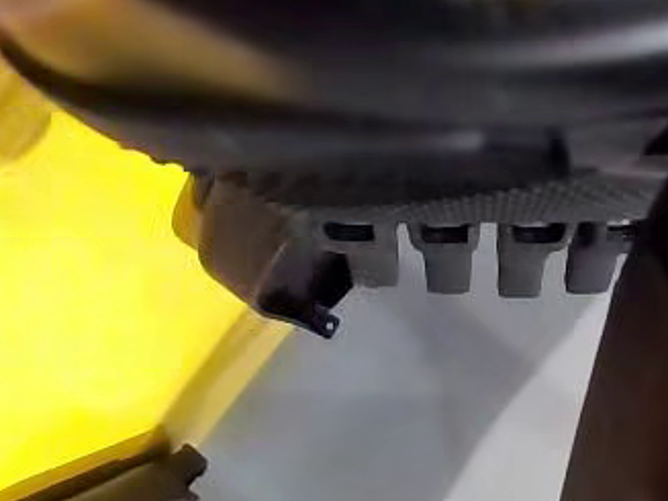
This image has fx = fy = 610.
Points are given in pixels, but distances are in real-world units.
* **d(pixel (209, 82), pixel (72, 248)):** 0.171m
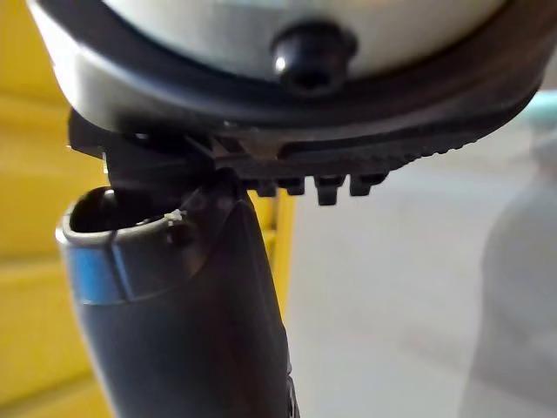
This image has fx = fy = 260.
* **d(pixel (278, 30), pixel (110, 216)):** 0.054m
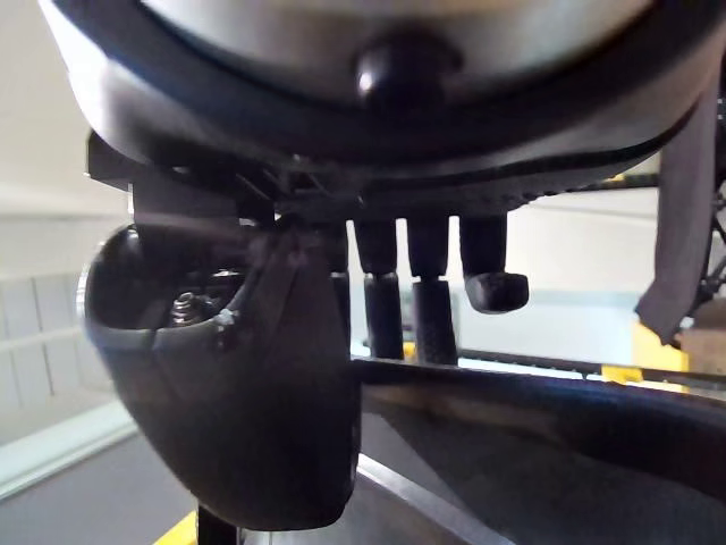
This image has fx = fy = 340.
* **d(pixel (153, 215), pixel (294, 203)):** 0.026m
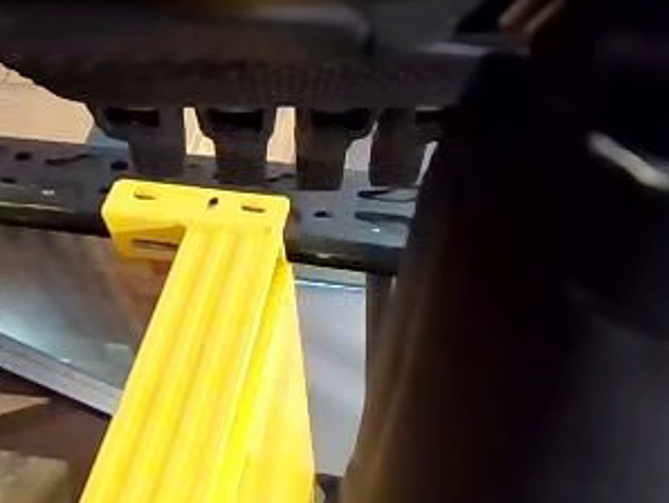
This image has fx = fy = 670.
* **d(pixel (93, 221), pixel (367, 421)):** 0.283m
